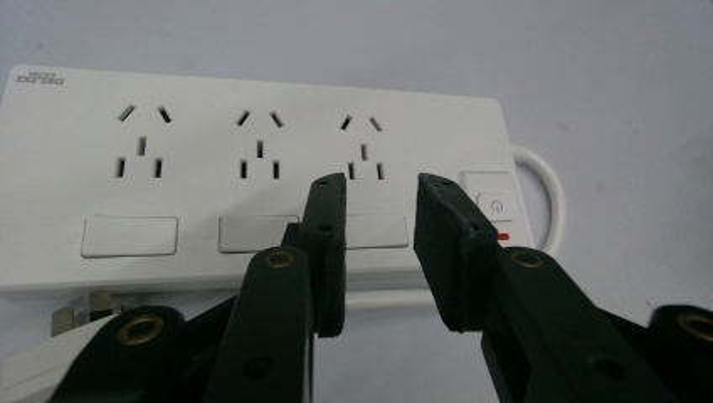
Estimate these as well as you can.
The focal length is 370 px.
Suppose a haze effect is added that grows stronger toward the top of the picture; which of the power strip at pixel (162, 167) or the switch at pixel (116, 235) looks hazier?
the power strip
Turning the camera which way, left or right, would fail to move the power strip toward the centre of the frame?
right
